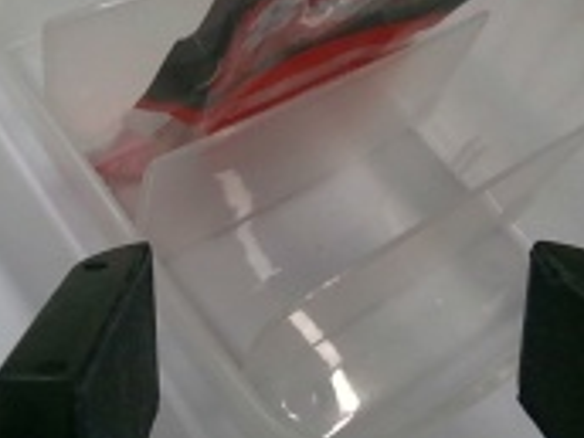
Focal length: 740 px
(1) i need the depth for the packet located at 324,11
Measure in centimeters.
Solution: 15.9
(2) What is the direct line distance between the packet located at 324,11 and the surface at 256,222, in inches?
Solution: 4.2
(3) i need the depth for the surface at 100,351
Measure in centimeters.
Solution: 7.4
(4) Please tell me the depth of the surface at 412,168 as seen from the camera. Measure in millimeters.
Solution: 280
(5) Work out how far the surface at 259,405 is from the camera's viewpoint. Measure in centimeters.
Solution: 16.9
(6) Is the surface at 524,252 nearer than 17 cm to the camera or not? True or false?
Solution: False.
